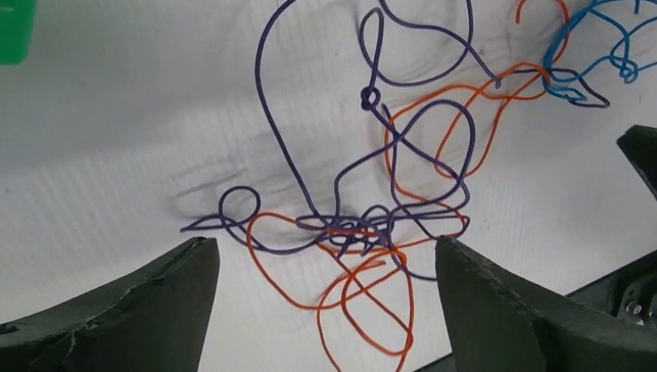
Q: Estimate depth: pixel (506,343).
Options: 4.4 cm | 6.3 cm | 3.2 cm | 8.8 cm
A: 8.8 cm
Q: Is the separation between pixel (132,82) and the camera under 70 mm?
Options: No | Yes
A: No
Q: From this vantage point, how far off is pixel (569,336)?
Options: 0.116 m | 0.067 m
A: 0.067 m
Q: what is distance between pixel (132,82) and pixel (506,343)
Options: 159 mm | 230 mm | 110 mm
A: 159 mm
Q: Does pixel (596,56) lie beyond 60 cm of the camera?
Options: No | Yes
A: No
